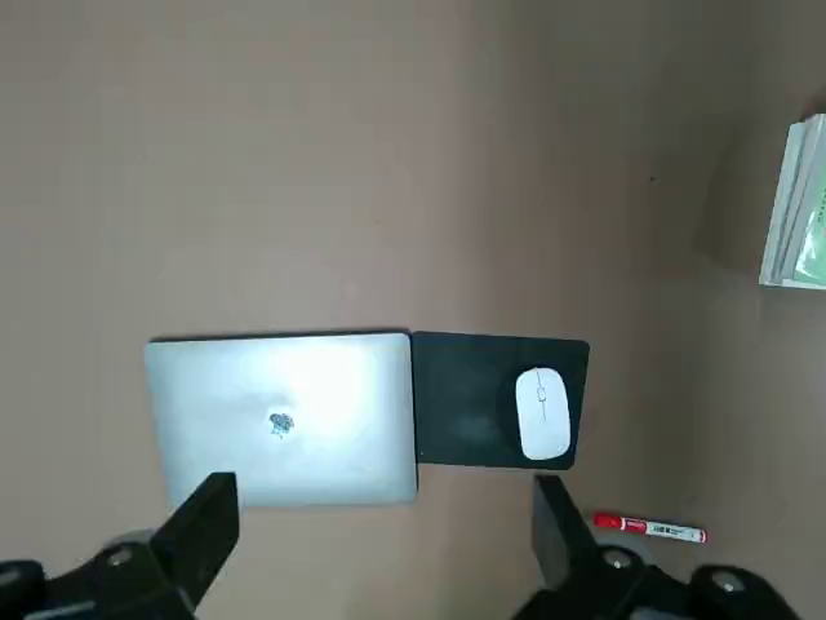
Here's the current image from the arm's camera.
Laterally, the silver laptop lies away from the gripper tips by 13.0 centimeters left.
Depth-wise, along the approach, the silver laptop lies in front of the fingers by 41.3 centimeters.
